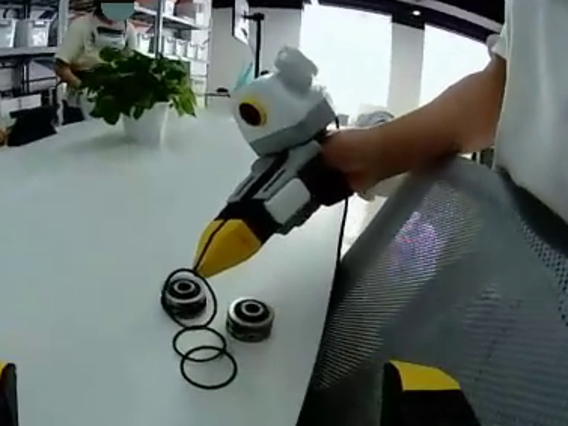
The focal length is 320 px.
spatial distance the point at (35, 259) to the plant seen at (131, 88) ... 66.0 cm
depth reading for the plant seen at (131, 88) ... 78.1 cm
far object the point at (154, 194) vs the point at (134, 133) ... the point at (134, 133)
